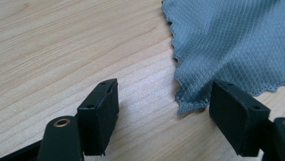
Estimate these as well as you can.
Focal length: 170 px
(1) Pixel (x=21, y=25) from the cloth at (x=234, y=39), distance? Tell me briefly.
Solution: They're about 7.2 inches apart.
(2) Please tell me whether pixel (x=229, y=4) or the cloth at (x=234, y=39) is farther from the camera. Tell me briefly.
Solution: Pixel (x=229, y=4), I'd say.
(3) How far are pixel (x=272, y=68) and pixel (x=229, y=4) from each other? Tell me briefly.
Solution: That's roughly 2.7 inches.
(4) does the camera sit more than 10 inches from pixel (x=37, y=81)
Yes or no?
Solution: no
(5) Give an estimate of the distance between pixel (x=6, y=78) and pixel (x=191, y=30). Tell me briefly.
Solution: roughly 5.7 inches
